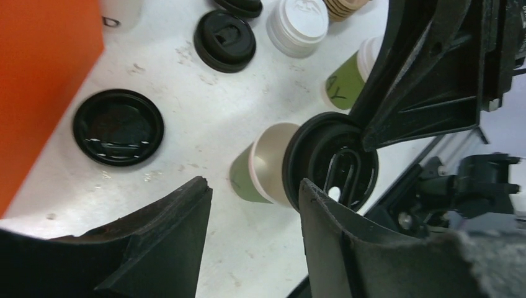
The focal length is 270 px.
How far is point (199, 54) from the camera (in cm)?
37.0
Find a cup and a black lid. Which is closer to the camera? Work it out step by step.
Cup: at (256, 180), depth ≈ 25.0 cm
Black lid: at (117, 121), depth ≈ 30.3 cm
Comparison: 25.0 < 30.3
Answer: cup
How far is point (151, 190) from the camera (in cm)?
31.0
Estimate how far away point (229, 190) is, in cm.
35.1
